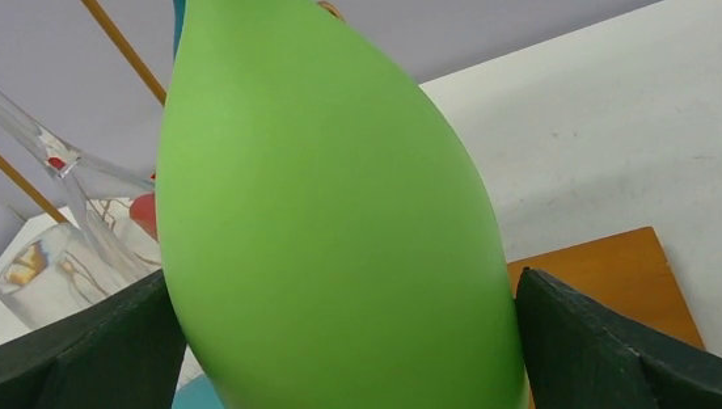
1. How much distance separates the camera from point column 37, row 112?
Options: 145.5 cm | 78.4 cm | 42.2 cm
78.4 cm
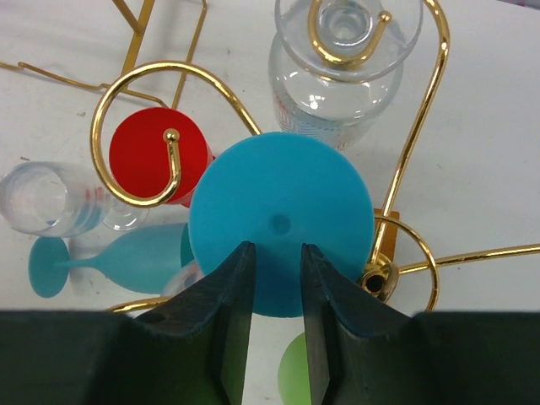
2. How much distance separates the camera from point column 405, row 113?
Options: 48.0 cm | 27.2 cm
48.0 cm
